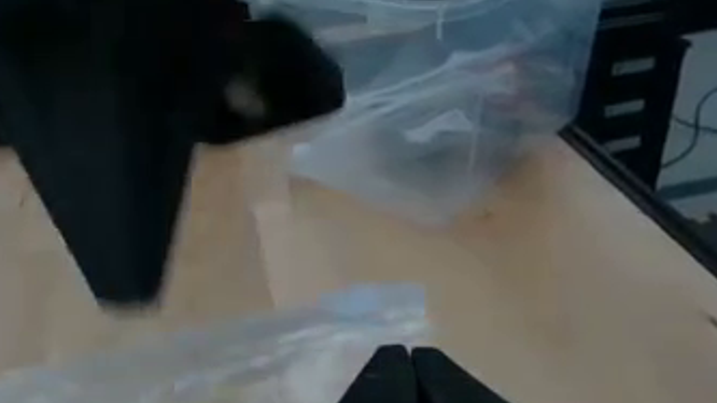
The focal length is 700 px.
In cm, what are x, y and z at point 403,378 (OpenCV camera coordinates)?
(0.6, 2.3, 9.0)

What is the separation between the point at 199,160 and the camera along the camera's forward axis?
57.2cm

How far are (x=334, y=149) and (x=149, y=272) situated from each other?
0.343 metres

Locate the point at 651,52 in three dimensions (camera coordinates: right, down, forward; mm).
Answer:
(298, -150, 725)

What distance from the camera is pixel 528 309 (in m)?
0.385

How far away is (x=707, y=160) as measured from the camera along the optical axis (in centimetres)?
204.2

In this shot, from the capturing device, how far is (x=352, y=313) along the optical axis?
39.2cm

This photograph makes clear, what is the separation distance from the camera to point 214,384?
351 mm

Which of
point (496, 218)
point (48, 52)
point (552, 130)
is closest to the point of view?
point (48, 52)

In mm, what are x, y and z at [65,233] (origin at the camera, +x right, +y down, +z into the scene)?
(-70, 8, 165)

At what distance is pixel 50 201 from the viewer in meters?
0.166

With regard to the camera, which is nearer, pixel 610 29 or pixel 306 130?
pixel 306 130

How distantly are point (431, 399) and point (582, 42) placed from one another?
501 millimetres

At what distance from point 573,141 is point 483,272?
183 mm

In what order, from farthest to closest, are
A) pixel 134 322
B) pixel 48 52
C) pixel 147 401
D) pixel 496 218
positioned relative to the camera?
pixel 496 218
pixel 134 322
pixel 147 401
pixel 48 52

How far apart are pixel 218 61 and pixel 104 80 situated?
0.039 metres

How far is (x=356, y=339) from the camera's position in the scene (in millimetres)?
373

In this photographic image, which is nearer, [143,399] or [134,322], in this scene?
[143,399]

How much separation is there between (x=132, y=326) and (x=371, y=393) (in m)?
0.343

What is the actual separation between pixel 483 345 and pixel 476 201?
14.5 cm

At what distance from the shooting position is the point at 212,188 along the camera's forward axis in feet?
1.740

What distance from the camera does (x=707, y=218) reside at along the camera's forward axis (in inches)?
69.02
